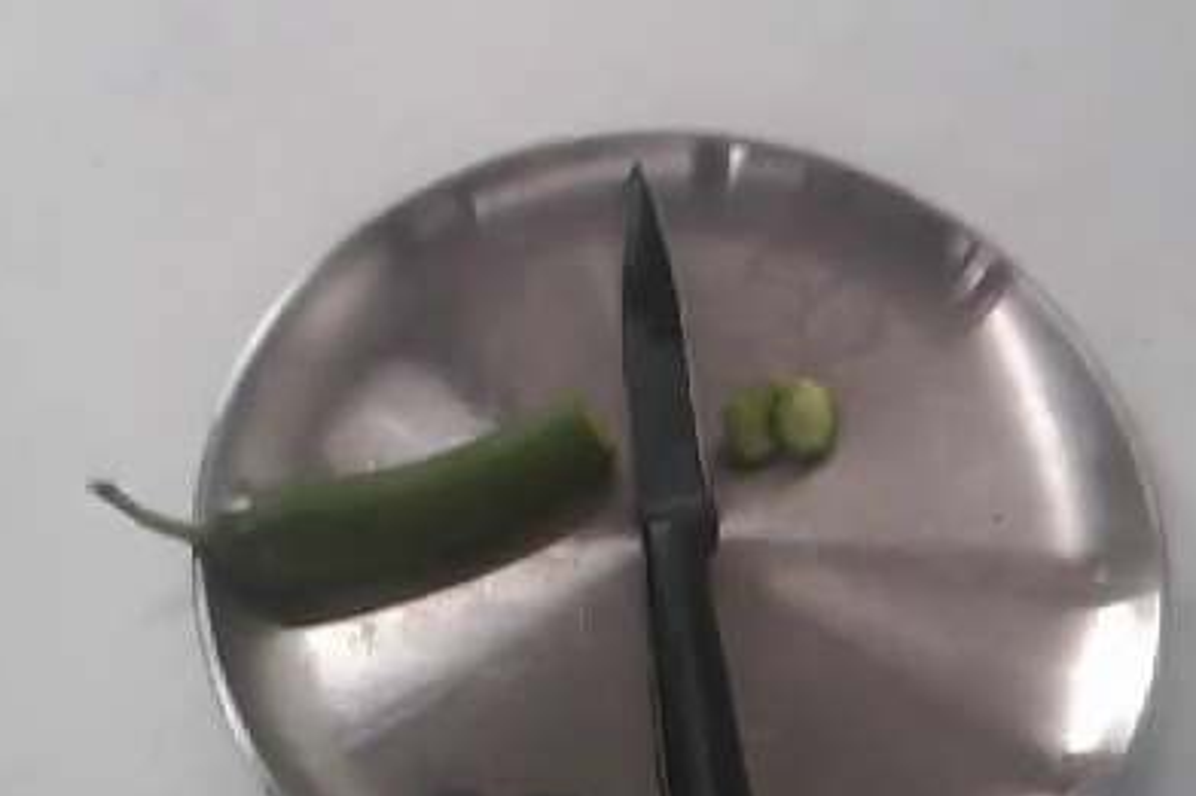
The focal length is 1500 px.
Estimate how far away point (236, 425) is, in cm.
45.0
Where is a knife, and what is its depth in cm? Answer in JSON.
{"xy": [678, 632], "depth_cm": 39.4}
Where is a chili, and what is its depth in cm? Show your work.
Position in the image: (404, 510)
Endpoints: (196, 554), (615, 484)
Size in the image = sqrt((615 - 196)^2 + (554 - 484)^2) = 425 px
Actual size: about 12.0 cm
Depth = focal length * actual size / size in the image = 1500 * 12.0 / 425 = 42.4 cm
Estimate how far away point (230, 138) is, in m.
0.522
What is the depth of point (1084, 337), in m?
0.460
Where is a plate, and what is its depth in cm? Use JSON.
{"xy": [1014, 785], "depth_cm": 38.4}
